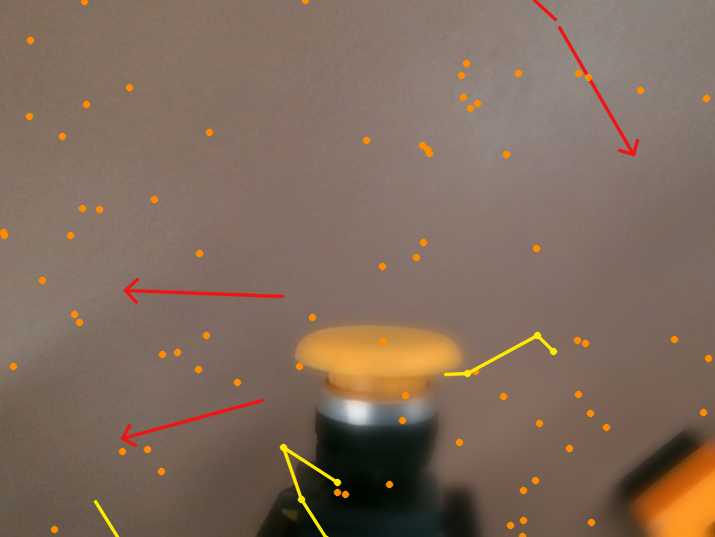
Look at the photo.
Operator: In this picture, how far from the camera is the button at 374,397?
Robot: approx. 127 millimetres
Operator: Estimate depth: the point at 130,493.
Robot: approx. 450 millimetres
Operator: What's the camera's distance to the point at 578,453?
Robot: approx. 424 millimetres
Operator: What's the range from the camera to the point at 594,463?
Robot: approx. 423 millimetres
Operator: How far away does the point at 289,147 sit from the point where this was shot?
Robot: approx. 429 millimetres
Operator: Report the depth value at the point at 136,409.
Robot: approx. 446 millimetres
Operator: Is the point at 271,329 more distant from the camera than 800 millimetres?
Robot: no
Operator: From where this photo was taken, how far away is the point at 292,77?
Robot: approx. 426 millimetres
